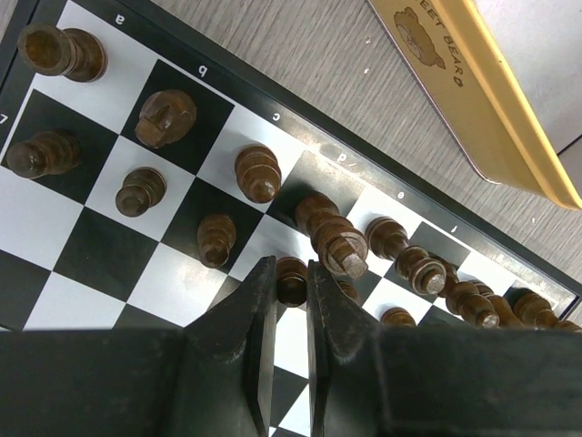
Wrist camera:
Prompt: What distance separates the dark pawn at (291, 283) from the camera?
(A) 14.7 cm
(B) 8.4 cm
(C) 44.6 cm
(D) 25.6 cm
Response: A

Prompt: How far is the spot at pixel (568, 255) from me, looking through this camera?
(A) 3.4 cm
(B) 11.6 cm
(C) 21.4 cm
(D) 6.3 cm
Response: C

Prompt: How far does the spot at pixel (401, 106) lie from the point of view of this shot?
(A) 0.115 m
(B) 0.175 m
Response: B

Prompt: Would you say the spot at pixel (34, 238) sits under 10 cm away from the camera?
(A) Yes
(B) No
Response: B

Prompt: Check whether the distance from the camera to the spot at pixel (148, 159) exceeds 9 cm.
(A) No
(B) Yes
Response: B

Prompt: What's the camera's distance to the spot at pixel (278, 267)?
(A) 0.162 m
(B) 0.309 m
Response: A

